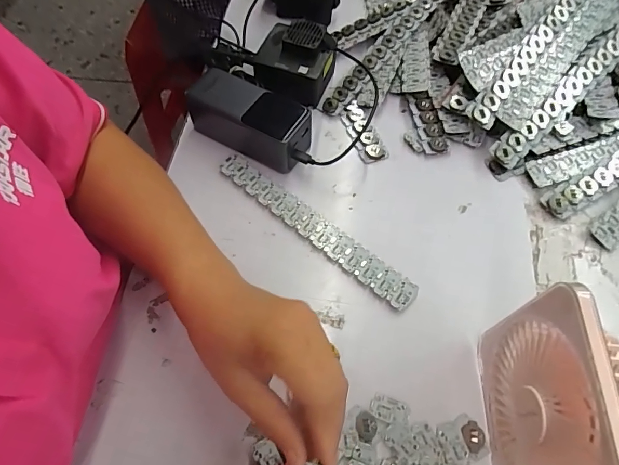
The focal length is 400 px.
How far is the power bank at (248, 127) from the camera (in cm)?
42.3
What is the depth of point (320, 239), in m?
0.39
